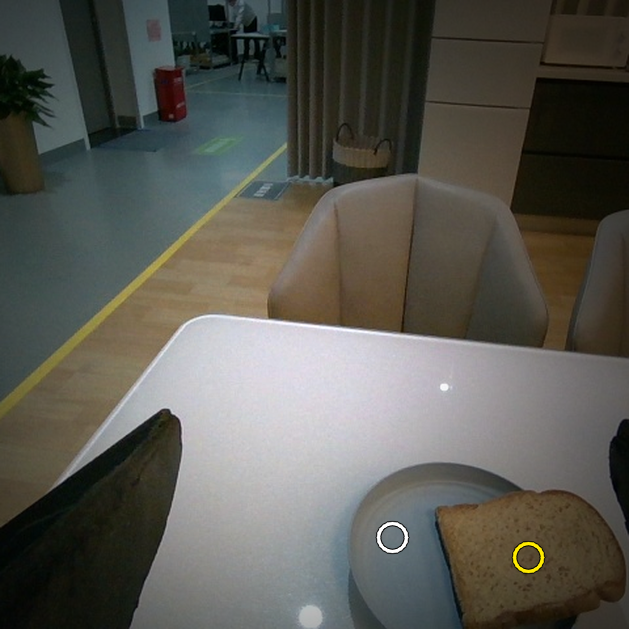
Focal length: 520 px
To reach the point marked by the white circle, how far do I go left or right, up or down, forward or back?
Right by 3.5 cm, down by 34.6 cm, forward by 24.1 cm.

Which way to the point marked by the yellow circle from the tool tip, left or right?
Right.

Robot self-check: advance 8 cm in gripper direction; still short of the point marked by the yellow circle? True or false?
True.

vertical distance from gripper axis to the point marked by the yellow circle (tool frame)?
Down by 31.9 cm.

